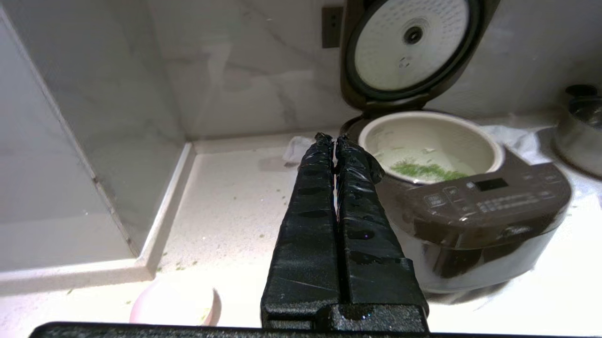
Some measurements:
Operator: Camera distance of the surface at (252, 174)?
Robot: Roughly 31.0 in.
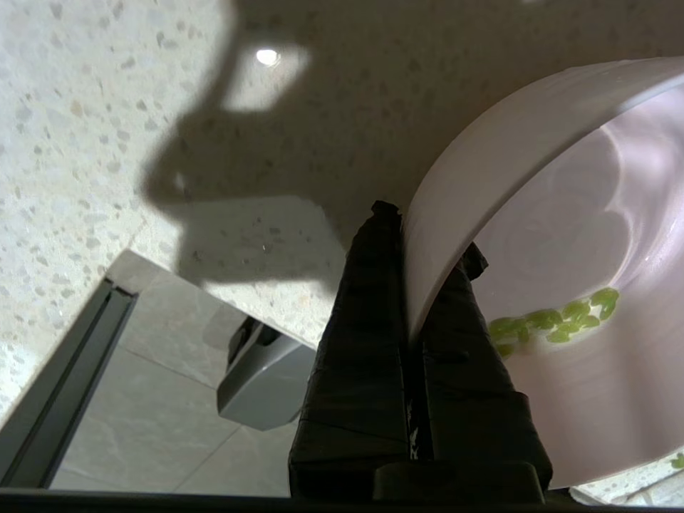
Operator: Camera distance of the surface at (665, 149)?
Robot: Roughly 5.4 in.
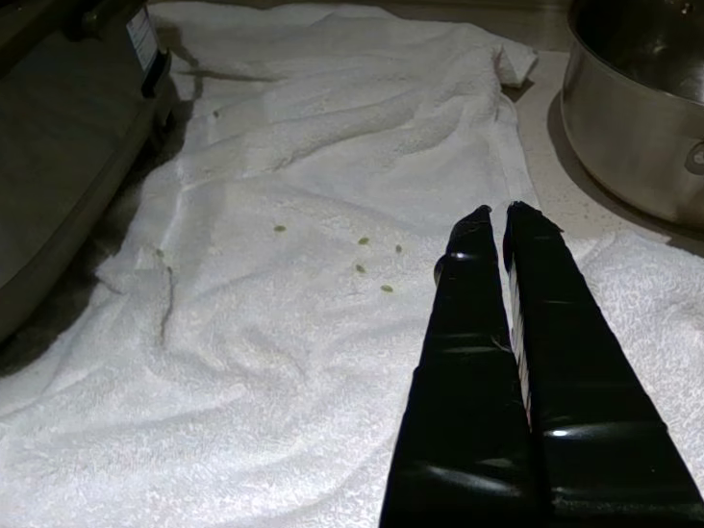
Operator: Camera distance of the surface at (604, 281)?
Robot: Roughly 11.5 in.
